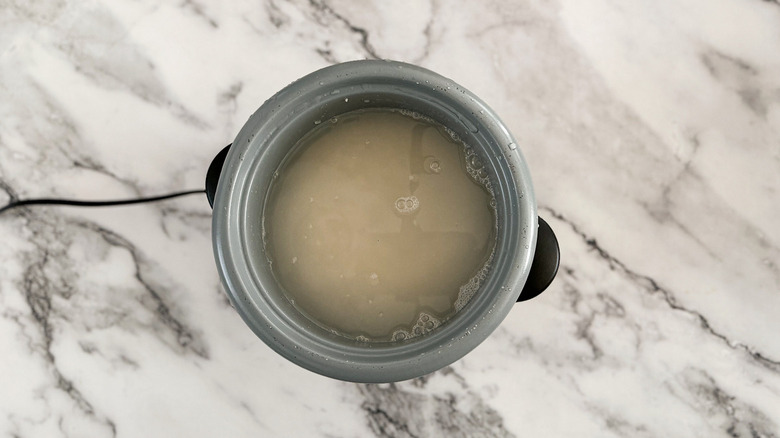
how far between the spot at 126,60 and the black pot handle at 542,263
36.3 cm

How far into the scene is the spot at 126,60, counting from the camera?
82.7 cm

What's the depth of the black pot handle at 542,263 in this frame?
73.8 cm

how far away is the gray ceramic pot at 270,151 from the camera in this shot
66.4 cm

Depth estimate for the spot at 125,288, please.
81.9 cm

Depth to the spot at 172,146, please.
81.6 cm

